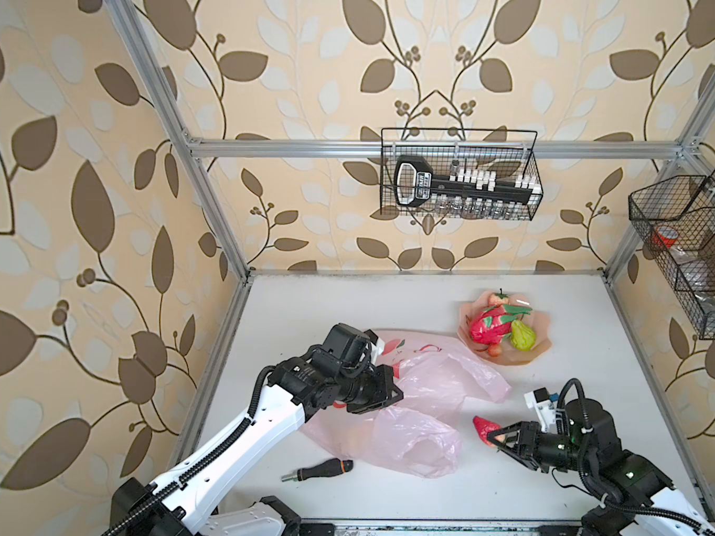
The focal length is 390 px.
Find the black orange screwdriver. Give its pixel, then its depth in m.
(332, 467), 0.830 m
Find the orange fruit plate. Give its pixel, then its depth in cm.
(468, 309), 108.2 cm
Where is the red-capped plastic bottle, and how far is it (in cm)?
(692, 270), 72.0 cm
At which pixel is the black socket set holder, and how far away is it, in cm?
(416, 185), 85.8 cm
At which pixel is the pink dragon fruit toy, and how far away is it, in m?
(492, 325), 0.978 m
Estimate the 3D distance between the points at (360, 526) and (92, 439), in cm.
51.6
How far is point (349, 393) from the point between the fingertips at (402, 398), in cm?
15.8
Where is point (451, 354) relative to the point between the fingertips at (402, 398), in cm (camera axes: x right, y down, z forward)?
10.9, -7.6, 9.0
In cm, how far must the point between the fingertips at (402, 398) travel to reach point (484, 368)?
20.6
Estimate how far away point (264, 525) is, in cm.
60.0
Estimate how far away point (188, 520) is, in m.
0.402
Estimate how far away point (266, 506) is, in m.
0.659
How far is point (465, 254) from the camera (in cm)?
121.0
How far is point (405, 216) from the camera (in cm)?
113.3
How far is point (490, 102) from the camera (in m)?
0.865
